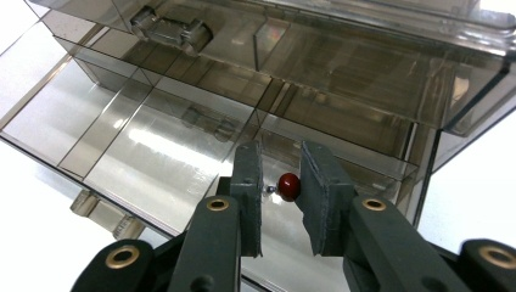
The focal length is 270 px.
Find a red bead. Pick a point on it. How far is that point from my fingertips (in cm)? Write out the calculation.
Where the fingertips would meet: pixel (278, 161), depth ~ 11.2 cm
Red bead: pixel (289, 184), depth ~ 9.4 cm
Ahead = object depth - fingertip depth = 9.4 - 11.2 = -1.8 cm
Right of the fingertips ~ 0.2 cm
Down from the fingertips ~ 0.7 cm
Total distance = sqrt(ahead**2 + right**2 + down**2) = sqrt((-1.8)**2 + 0.2**2 + 0.7**2) = 1.9 cm
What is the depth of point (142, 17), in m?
0.106
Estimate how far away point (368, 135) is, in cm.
16.9
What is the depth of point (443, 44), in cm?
6.8
